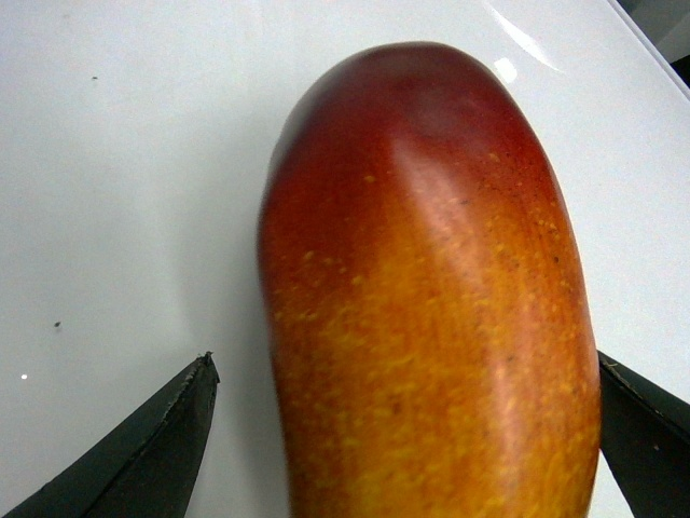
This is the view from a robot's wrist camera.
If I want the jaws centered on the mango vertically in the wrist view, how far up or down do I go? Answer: Up by 3.5cm
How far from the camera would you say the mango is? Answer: Approx. 6.2cm
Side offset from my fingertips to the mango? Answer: Right by 0.2cm
